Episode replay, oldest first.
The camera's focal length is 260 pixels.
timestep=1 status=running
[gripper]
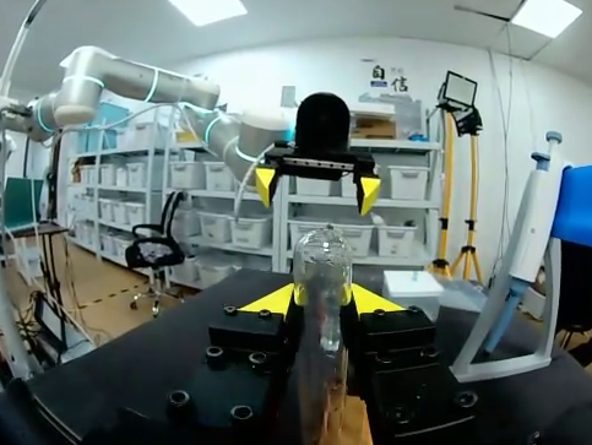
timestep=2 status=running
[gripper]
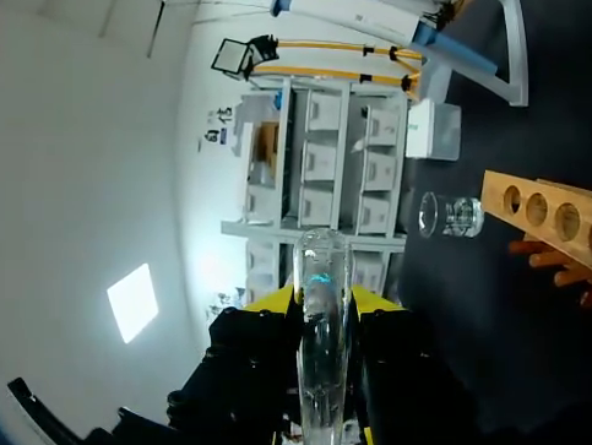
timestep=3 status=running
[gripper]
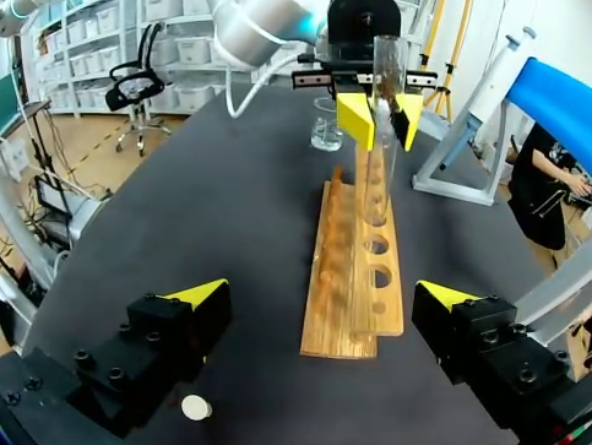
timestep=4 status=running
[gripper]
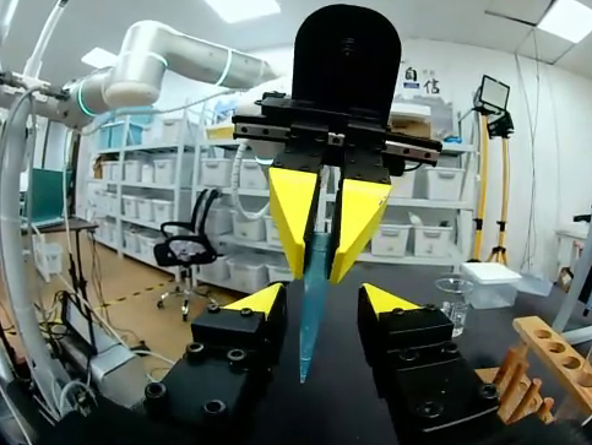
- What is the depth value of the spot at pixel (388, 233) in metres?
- 1.70 m.
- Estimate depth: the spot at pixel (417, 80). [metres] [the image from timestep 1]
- 1.99 m.
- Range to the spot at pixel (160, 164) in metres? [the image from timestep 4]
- 2.41 m.
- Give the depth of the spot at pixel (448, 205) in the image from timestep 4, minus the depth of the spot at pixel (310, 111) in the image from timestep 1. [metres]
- 1.28 m.
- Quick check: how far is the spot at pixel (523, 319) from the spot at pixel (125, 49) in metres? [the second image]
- 2.46 m.
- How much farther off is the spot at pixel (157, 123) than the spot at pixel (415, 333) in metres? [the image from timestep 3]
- 1.80 m.
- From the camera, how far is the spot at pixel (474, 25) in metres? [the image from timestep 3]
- 1.35 m.
